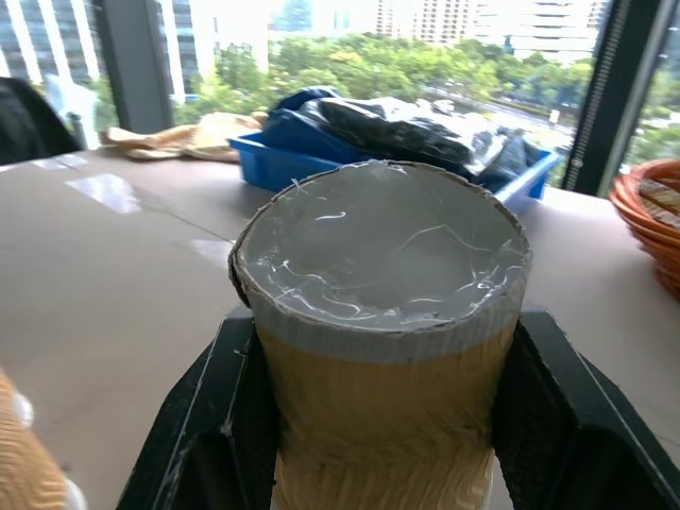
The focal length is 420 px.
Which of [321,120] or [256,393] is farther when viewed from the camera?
[321,120]

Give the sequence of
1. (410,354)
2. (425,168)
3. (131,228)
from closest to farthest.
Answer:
(410,354) < (425,168) < (131,228)

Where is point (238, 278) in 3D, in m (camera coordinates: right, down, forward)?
(-0.016, 0.004, 0.072)

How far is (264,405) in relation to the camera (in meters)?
0.071

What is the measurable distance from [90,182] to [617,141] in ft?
2.769

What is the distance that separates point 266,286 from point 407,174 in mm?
39

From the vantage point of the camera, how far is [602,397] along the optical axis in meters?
0.060

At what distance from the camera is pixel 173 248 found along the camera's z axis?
408 millimetres

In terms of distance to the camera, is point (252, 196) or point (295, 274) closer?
point (295, 274)

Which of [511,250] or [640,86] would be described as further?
[640,86]

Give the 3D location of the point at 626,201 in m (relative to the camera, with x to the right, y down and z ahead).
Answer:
(0.240, -0.042, 0.340)

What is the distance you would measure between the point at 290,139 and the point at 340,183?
0.460 metres

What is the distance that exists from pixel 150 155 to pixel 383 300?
699 mm

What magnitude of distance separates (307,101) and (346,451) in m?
0.551

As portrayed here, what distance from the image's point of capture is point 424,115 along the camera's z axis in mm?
473

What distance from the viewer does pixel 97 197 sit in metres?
0.530

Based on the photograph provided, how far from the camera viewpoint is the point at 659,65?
666 millimetres

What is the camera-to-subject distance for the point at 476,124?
47.1cm

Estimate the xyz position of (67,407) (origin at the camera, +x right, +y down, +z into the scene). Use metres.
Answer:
(-0.153, 0.089, 0.240)

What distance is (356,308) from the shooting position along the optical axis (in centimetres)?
6.5

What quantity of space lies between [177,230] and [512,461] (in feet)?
1.387

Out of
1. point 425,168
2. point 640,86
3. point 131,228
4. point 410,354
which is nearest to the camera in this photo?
point 410,354

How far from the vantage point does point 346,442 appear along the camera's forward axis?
0.069 metres
